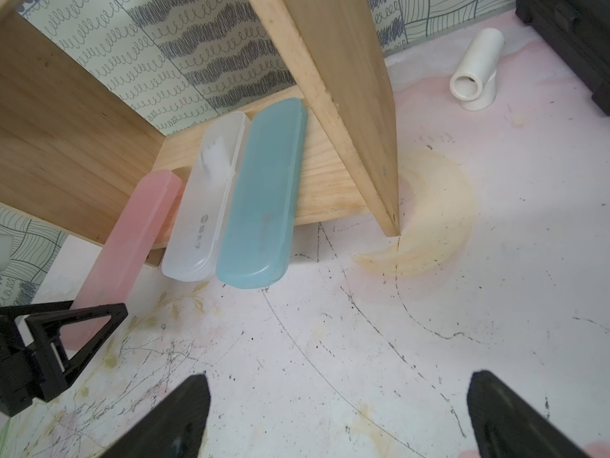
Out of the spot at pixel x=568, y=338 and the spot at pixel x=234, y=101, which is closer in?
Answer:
The spot at pixel x=568, y=338.
